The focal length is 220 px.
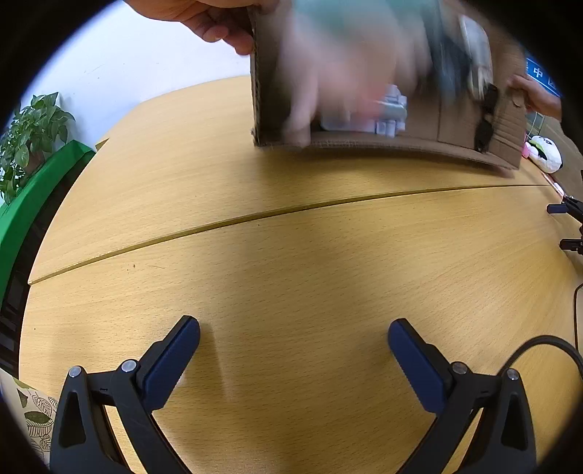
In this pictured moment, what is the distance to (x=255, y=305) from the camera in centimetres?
12.0

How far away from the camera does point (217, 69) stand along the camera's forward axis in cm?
53.1

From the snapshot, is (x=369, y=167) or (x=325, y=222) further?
(x=369, y=167)

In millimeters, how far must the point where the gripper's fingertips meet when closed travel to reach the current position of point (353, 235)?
63

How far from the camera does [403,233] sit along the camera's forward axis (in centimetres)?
14.5

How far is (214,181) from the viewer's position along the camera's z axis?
181 millimetres

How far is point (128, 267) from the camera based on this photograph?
0.430 ft

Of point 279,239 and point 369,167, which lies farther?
point 369,167

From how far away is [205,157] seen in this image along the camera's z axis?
20.7 cm

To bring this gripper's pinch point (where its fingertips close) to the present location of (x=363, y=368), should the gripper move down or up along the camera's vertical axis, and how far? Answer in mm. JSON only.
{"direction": "down", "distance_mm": 24}

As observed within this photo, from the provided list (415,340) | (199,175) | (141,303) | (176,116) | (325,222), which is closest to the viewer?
(415,340)

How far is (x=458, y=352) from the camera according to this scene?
92 mm

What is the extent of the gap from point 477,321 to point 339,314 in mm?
94

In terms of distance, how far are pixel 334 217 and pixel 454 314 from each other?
0.10 m

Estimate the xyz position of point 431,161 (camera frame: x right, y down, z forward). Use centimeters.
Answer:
(16.1, -10.6, 20.9)

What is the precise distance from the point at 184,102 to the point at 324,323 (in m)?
0.53

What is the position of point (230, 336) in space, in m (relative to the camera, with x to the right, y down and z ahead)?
(-0.033, 0.045, 0.110)

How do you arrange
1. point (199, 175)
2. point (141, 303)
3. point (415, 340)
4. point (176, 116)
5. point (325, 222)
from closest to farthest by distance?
point (415, 340) < point (141, 303) < point (325, 222) < point (199, 175) < point (176, 116)

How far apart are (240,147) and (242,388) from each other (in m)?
0.22

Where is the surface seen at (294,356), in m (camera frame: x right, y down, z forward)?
(0.001, 0.052, 0.104)

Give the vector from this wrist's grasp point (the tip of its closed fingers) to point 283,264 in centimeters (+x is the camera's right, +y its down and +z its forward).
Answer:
(-0.6, -2.8, 0.4)

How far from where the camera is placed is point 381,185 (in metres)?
0.18

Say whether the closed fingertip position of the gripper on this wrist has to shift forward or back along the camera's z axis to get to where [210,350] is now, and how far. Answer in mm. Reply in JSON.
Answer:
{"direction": "back", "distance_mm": 26}

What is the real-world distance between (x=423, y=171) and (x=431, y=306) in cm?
15.3

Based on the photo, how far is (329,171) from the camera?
0.19 meters

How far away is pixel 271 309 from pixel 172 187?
0.487ft

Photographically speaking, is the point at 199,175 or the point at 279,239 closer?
the point at 279,239
